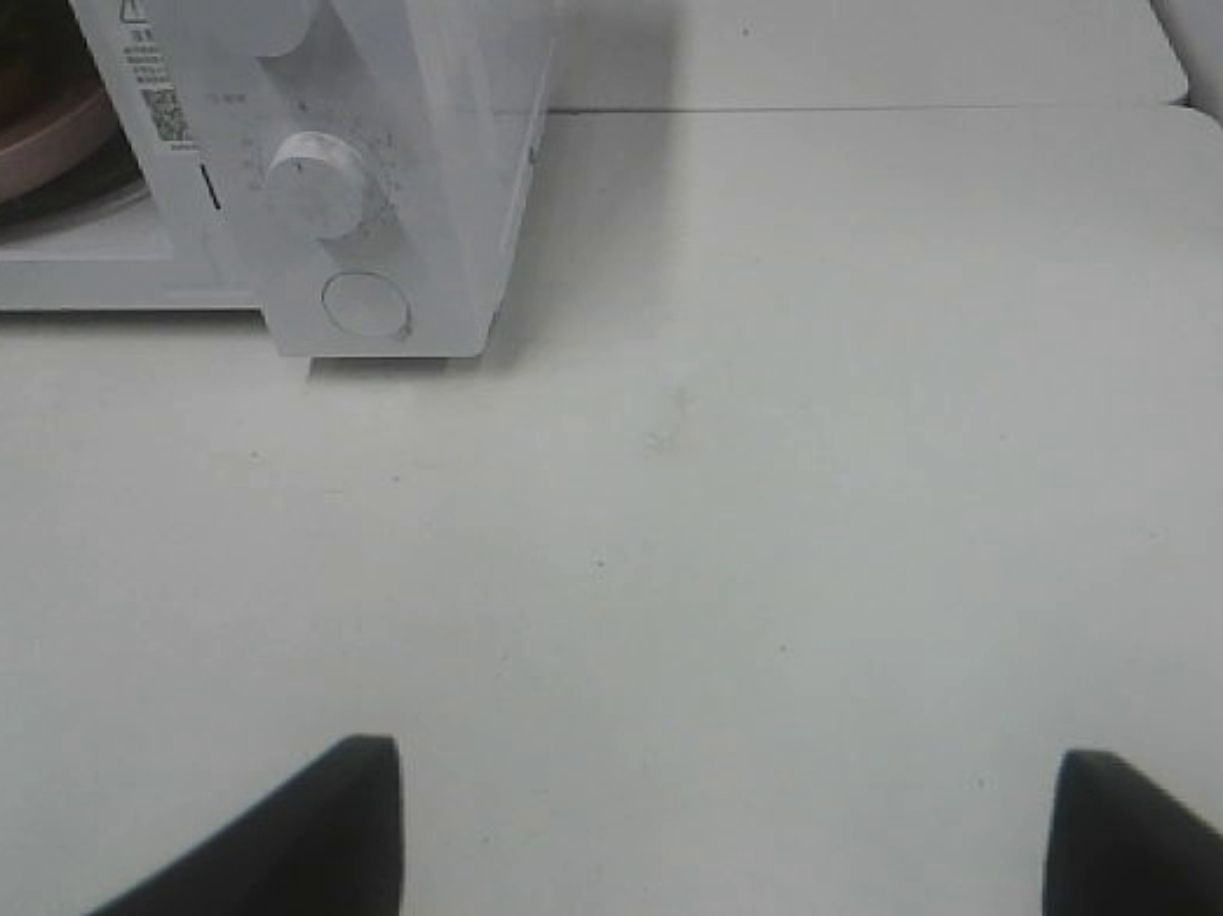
Question: How about the round button near (365, 304), does it exceed 0.059 meters across? (yes/no)
Answer: No

Question: I'd like the distance from the camera to the round button near (365, 304).
Answer: ~0.493 meters

